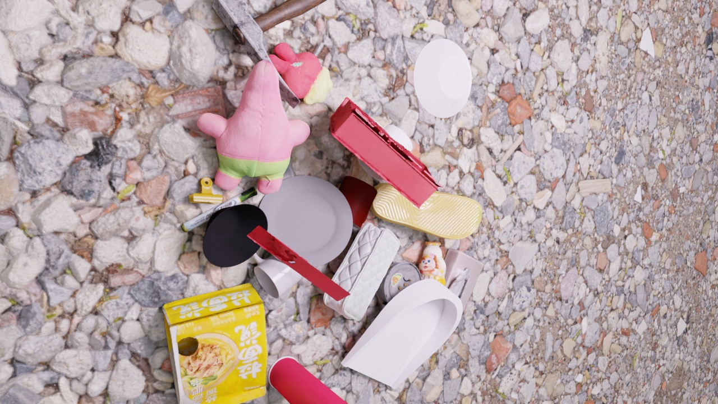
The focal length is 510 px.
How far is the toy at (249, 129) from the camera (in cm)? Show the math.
Opposite edges: (269, 62), (224, 190)
Actual size: about 23.0 cm
Size in the image = sqrt((269 - 224)^2 + (190 - 62)^2) = 136 px
Depth = focal length * actual size / size in the image = 510 * 23.0 / 136 = 86.2 cm
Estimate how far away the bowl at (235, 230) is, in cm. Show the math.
Opposite edges: (206, 228), (267, 228)
Actual size: about 10.6 cm
Size in the image = 267 - 206 = 61 px
Depth = focal length * actual size / size in the image = 510 * 10.6 / 61 = 88.6 cm
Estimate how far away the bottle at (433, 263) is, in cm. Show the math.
Opposite edges: (426, 242), (444, 285)
Actual size: about 10.7 cm
Size in the image = sqrt((444 - 426)^2 + (285 - 242)^2) = 47 px
Depth = focal length * actual size / size in the image = 510 * 10.7 / 47 = 116.1 cm
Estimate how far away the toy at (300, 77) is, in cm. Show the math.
Opposite edges: (276, 45), (324, 100)
Actual size: about 13.5 cm
Size in the image = sqrt((324 - 276)^2 + (100 - 45)^2) = 73 px
Depth = focal length * actual size / size in the image = 510 * 13.5 / 73 = 94.3 cm
